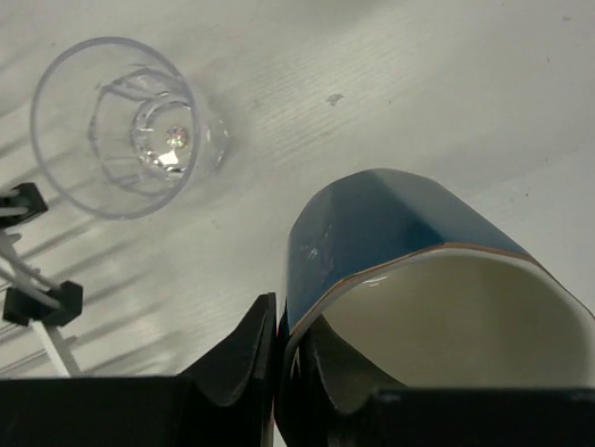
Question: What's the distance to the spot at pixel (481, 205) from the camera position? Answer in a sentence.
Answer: The z-distance from the camera to the spot at pixel (481, 205) is 11.1 in.

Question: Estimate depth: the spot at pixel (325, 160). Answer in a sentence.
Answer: Seen from the camera, the spot at pixel (325, 160) lies at a depth of 11.2 in.

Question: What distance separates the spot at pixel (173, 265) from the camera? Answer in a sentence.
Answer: The distance between the lens and the spot at pixel (173, 265) is 12.0 in.

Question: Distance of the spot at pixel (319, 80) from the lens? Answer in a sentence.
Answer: In camera coordinates, the spot at pixel (319, 80) has a depth of 10.9 in.

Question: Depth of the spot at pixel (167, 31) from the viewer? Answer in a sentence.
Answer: The distance between the lens and the spot at pixel (167, 31) is 11.0 in.

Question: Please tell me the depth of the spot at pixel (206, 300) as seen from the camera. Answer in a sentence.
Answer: In this image, the depth of the spot at pixel (206, 300) is roughly 12.0 in.

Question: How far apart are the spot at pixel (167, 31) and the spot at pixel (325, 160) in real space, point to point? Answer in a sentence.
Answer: Between the spot at pixel (167, 31) and the spot at pixel (325, 160), the distance is 5.0 in.

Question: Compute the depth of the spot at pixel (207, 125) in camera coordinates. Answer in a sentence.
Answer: In camera coordinates, the spot at pixel (207, 125) has a depth of 11.3 in.

